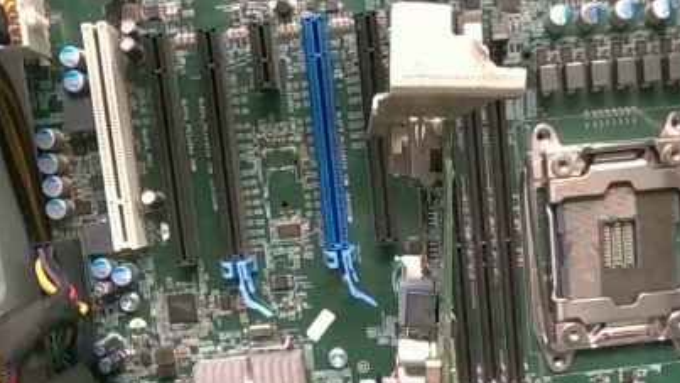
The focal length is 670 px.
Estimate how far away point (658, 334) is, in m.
0.278
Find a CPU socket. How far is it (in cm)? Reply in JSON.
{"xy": [616, 235], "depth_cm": 27.4}
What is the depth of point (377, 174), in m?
0.265
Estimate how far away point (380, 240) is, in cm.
26.8
